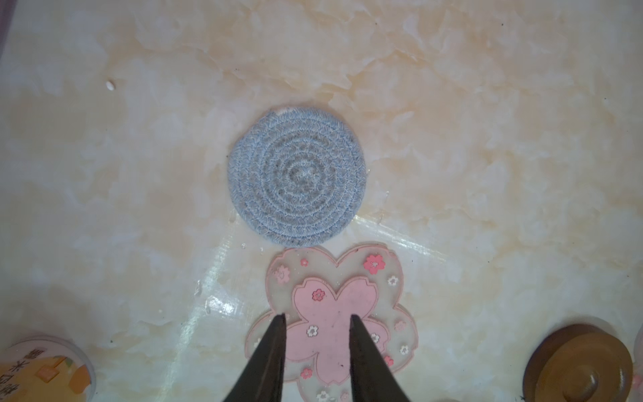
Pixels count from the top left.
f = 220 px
<question>Measured horizontally, which is nearer the right border of the photo: the flat-lying brown disc @ x=579, y=366 or the blue-grey woven round @ x=295, y=163?</question>
<answer>the flat-lying brown disc</answer>
<question>If the picture were mirrored top-to-bottom, would the flat-lying brown disc @ x=579, y=366 then sit nearer the bottom edge than the blue-grey woven round @ x=295, y=163?</question>
<answer>no</answer>
<question>If I put my fingers on the left side of the flat-lying brown disc @ x=579, y=366, from the camera's view, are they between the flat-lying brown disc @ x=579, y=366 and the blue-grey woven round @ x=295, y=163?</question>
<answer>yes</answer>
